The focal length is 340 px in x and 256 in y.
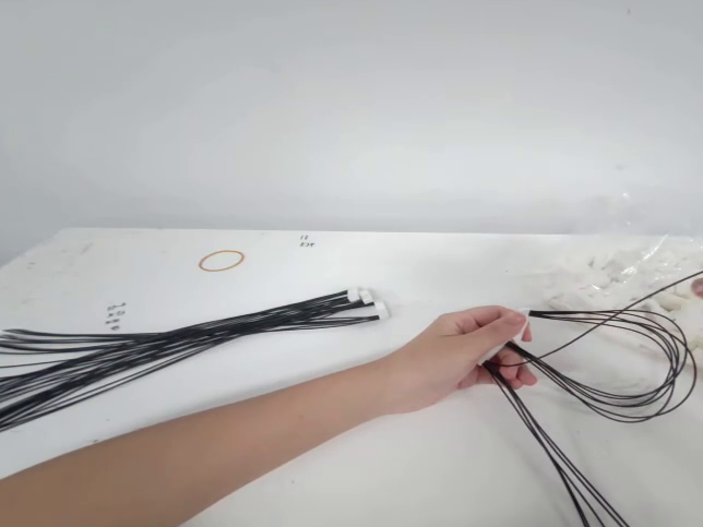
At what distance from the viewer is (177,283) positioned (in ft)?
1.368

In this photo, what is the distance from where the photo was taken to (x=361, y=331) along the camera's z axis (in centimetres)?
30.7

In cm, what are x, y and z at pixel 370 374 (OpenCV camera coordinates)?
(1.1, 9.2, 21.3)

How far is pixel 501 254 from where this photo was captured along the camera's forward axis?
0.354 m

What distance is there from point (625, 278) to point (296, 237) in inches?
14.79

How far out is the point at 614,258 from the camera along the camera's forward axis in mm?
308

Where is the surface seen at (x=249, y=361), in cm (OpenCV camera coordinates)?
(-7.9, 10.7, 30.7)

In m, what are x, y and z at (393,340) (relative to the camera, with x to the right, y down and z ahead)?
(0.035, 0.089, 0.293)

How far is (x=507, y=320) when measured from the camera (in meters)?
0.216

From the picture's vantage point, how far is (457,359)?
8.07 inches

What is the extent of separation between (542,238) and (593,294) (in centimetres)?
11.9

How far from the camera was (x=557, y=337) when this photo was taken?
256 millimetres

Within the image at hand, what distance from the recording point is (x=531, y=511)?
0.538ft

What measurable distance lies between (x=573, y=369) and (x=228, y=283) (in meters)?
0.352

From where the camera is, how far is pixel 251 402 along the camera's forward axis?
0.218m
